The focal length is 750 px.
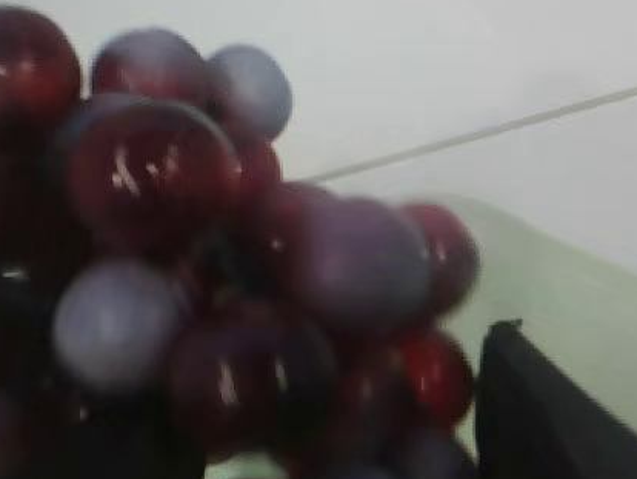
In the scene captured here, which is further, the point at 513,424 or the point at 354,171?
the point at 354,171

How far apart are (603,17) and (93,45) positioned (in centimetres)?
25.3

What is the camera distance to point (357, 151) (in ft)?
1.05

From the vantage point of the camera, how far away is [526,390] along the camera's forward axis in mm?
98

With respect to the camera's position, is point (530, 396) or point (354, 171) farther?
point (354, 171)

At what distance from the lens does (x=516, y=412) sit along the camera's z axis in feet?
0.33

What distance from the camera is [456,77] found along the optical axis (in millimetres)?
329

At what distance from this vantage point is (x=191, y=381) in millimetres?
91

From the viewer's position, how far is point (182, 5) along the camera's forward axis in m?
0.39

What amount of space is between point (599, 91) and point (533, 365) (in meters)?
0.23

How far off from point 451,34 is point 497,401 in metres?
0.26

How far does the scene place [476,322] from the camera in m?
0.26

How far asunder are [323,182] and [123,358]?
228 millimetres

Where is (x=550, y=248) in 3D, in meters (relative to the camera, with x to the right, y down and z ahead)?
(0.084, 0.003, 0.276)

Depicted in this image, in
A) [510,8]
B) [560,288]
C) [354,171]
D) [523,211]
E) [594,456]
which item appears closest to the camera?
[594,456]

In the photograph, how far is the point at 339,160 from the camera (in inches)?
12.60

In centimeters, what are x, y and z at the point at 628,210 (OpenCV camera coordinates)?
(11.5, -1.1, 28.0)

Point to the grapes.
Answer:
(171, 298)
